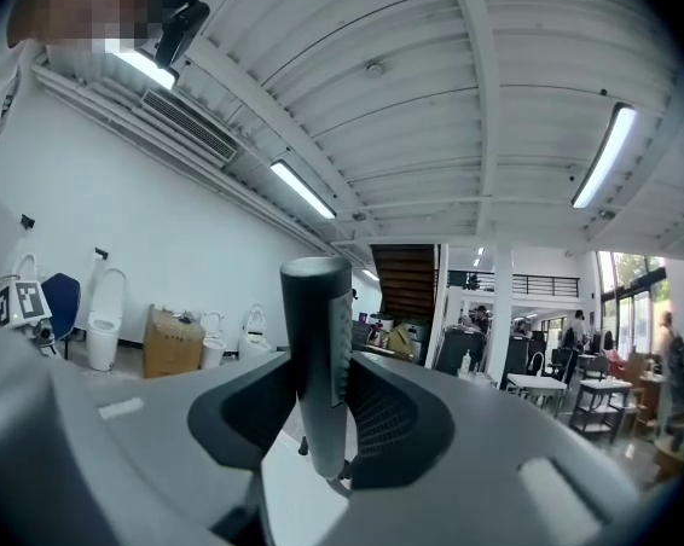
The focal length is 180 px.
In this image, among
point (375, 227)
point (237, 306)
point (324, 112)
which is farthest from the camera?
point (375, 227)

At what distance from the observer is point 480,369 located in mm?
2210

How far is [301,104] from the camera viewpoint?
50.16 inches

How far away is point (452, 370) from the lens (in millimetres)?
2345

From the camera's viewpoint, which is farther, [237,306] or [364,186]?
[237,306]

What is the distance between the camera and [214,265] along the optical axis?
7.951ft

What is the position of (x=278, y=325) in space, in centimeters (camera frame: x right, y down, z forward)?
(-131.0, 111.0, 360.2)

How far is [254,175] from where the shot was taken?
2.407 meters

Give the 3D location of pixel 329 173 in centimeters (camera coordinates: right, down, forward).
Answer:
(-13.9, -121.5, 204.7)

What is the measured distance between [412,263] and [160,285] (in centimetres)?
441.5

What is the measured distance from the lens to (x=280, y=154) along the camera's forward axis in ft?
6.330

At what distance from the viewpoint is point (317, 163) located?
6.210 ft

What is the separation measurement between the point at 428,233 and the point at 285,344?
3.676 metres

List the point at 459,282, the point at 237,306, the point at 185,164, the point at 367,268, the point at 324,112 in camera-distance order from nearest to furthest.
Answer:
the point at 324,112
the point at 185,164
the point at 237,306
the point at 367,268
the point at 459,282

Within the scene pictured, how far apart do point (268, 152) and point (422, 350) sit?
404.3cm

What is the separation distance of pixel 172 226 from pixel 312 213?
92.04 inches

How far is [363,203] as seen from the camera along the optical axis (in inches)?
108.08

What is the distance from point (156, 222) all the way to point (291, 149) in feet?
6.613

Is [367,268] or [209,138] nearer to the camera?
[209,138]

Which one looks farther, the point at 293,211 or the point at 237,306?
the point at 293,211

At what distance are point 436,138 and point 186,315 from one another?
11.846 feet

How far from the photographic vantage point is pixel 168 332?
1.332 meters

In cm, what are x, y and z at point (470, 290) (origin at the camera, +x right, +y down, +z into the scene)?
(557.6, 78.4, 715.6)
